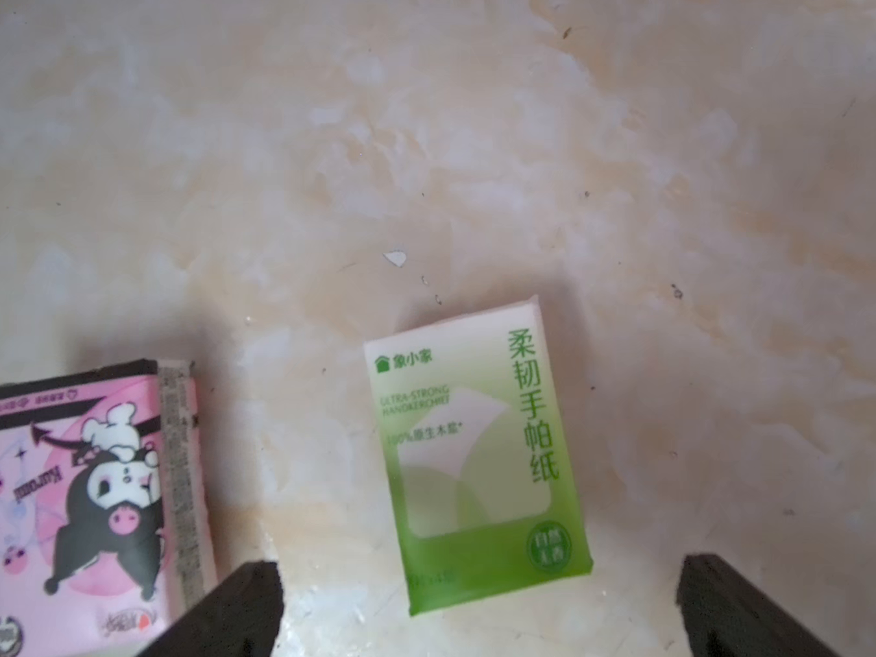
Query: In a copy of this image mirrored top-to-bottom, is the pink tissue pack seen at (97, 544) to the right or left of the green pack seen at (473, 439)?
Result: Left.
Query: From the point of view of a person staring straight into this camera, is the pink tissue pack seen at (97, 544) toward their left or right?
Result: Right.
